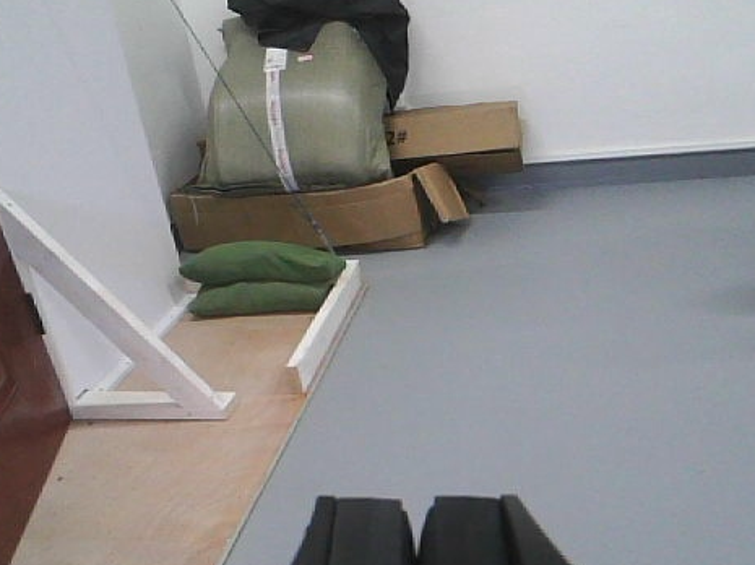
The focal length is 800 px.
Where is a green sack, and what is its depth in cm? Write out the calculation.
Pixel: (242, 262)
Edges: (184, 264), (341, 259)
Apparent size = sqrt((341 - 184)^2 + (264 - 259)^2) = 157 px
Real size ≈ 46.9 cm
Depth = focal length * real size / apparent size = 800 * 46.9 / 157 = 239.0 cm
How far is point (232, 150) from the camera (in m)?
2.624
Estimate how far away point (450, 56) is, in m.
2.961
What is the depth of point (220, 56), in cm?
311.9
